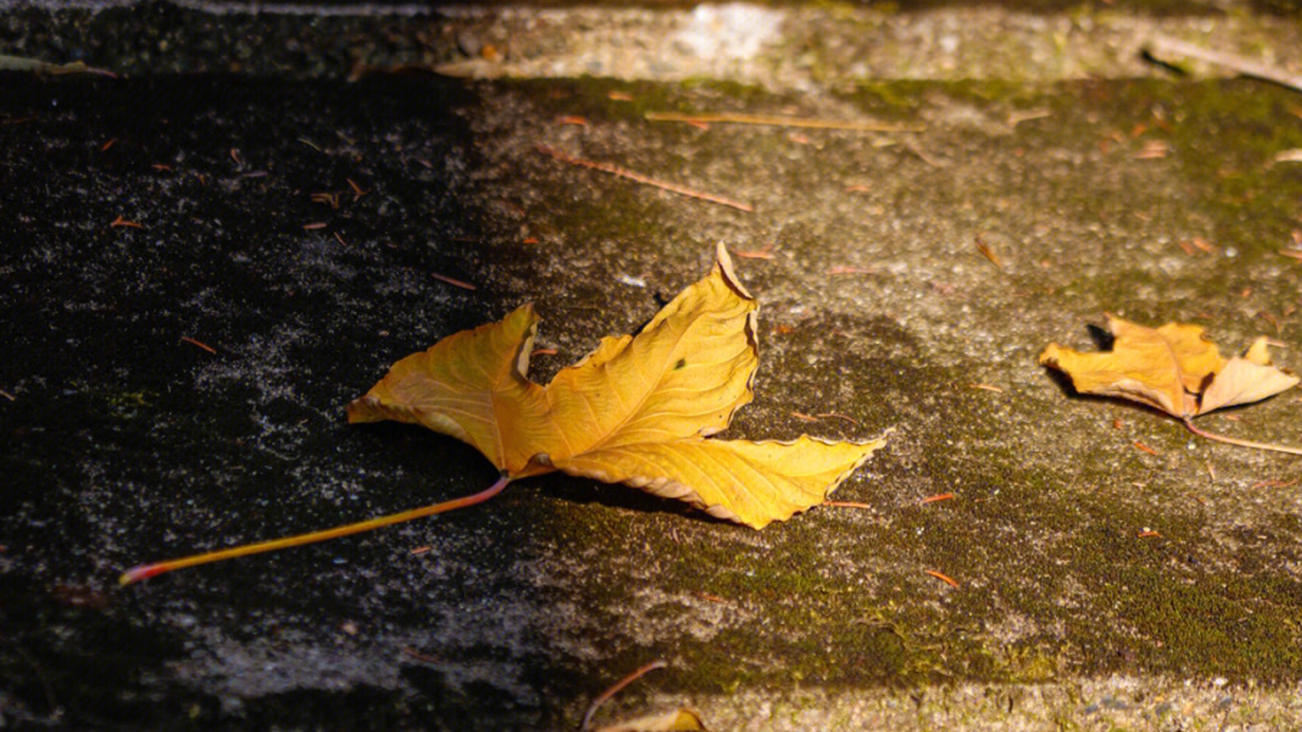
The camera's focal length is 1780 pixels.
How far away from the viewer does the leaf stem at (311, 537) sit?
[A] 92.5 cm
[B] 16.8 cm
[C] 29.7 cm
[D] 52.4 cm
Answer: C
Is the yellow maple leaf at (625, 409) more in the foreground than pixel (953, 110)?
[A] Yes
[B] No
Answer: A
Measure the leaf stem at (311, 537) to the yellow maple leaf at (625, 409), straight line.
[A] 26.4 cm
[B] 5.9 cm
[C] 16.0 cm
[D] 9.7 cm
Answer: B
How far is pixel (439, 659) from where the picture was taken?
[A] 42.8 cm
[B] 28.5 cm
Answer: B
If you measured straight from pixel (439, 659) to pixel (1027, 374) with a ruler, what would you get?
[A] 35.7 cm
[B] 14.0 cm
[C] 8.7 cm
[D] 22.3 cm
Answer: B
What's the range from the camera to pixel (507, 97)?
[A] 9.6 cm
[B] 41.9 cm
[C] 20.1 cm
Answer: B
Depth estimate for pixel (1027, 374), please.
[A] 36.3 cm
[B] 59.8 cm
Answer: A
